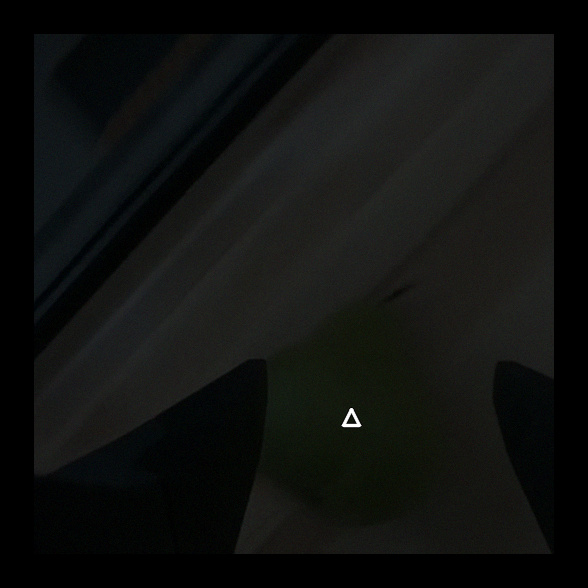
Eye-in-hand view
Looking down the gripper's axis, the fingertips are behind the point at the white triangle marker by two inches.
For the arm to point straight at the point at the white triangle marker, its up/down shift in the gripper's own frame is two inches down.
